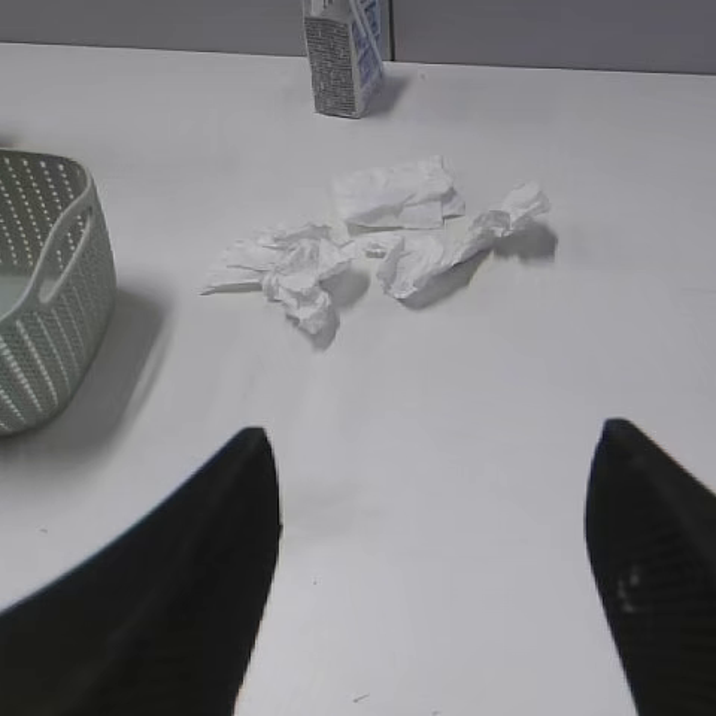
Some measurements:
(1) Is the basket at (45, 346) further left than the gripper is? True or false?
Solution: true
(2) What's the camera depth reading for the basket, in millimeters? Tell me briefly.
Solution: 371 mm from the camera.
